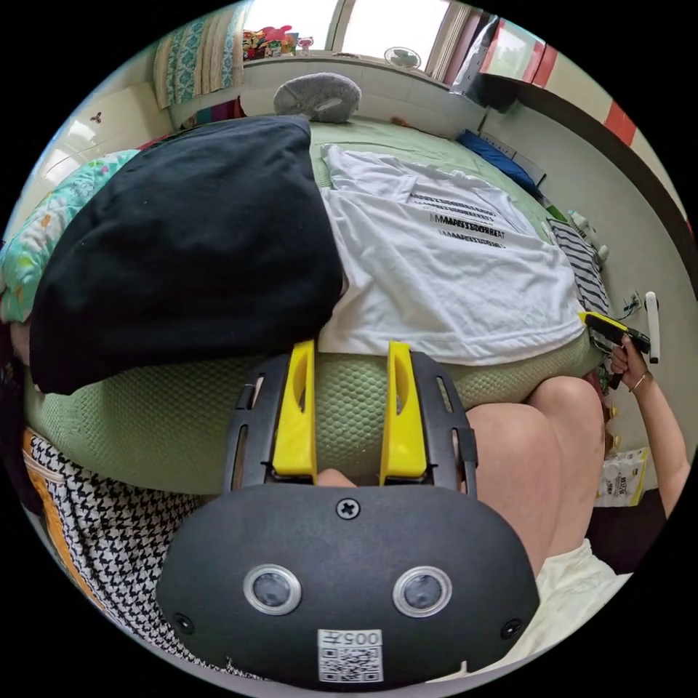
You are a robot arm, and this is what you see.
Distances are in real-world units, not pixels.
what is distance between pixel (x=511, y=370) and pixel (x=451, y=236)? 0.276 meters
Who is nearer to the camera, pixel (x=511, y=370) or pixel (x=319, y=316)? Pixel (x=319, y=316)
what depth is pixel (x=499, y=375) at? 0.267 meters
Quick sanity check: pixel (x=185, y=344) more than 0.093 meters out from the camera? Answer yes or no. Yes
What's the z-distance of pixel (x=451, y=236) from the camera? 0.342 meters
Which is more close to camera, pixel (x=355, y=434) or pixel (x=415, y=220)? Pixel (x=355, y=434)
